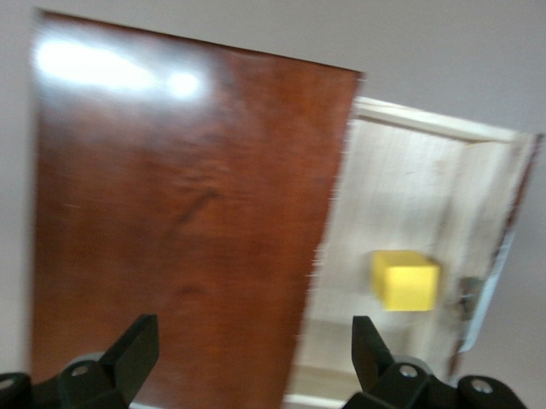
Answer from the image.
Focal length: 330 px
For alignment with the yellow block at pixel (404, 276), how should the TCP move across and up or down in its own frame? 14.0 cm to the right; 2.1 cm down
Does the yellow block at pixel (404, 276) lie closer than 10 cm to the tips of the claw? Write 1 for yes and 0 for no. 0
